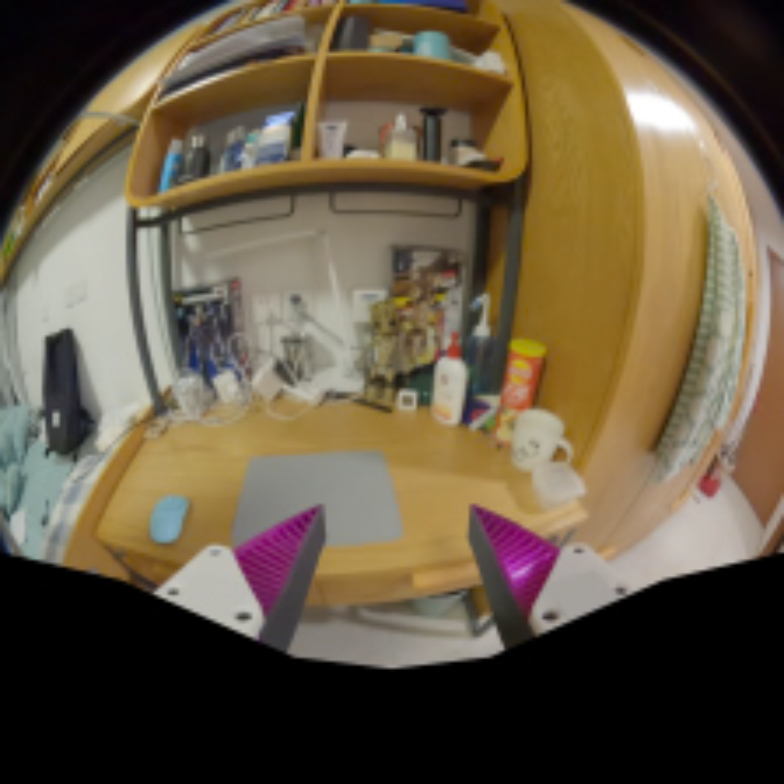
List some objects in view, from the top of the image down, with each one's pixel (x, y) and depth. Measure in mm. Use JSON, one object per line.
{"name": "white tube", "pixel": [330, 134], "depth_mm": 419}
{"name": "clear pump bottle", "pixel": [481, 348], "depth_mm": 719}
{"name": "red chip can", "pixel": [526, 358], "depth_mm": 514}
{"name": "white mug", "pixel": [537, 432], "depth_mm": 498}
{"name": "clear plastic container", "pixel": [554, 484], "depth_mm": 449}
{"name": "gray mat", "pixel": [355, 491], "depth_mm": 491}
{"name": "blue computer mouse", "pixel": [169, 512], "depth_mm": 385}

